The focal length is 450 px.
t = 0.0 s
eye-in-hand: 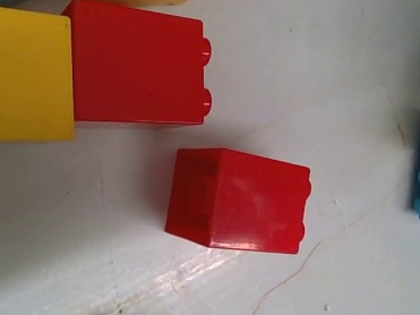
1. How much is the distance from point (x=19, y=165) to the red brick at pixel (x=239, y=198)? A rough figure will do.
About 7 centimeters
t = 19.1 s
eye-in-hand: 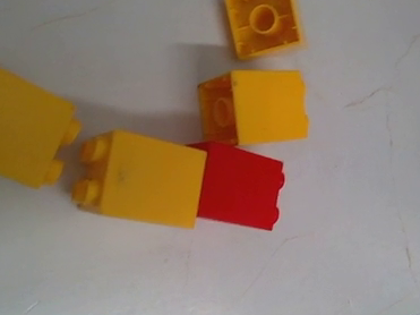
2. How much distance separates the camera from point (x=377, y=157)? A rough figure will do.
About 27 centimeters
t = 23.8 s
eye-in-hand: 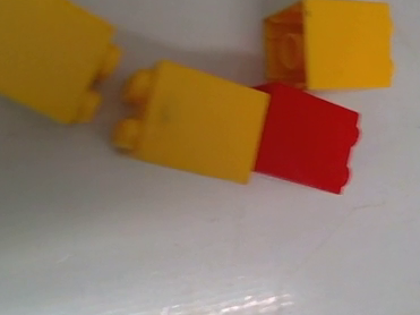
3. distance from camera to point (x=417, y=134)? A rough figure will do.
About 21 centimeters
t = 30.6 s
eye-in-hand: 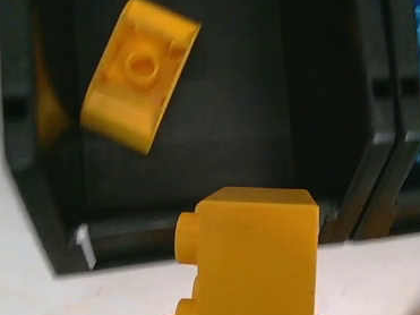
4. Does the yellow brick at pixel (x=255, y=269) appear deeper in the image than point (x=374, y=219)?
No
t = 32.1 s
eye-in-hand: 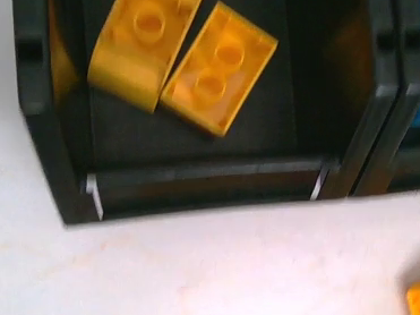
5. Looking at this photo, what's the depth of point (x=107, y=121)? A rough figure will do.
About 21 centimeters
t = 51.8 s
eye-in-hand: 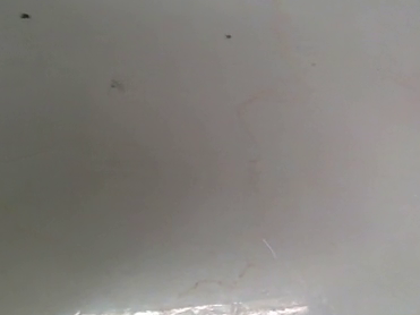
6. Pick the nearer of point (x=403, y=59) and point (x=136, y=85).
Point (x=136, y=85)
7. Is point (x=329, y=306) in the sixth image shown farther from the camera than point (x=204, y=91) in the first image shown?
Yes
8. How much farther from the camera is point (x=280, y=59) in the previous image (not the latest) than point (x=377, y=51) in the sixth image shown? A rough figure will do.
6 centimeters
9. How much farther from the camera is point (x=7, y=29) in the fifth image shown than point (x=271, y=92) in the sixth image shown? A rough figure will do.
6 centimeters
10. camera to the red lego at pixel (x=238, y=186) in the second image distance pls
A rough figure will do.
About 19 centimeters
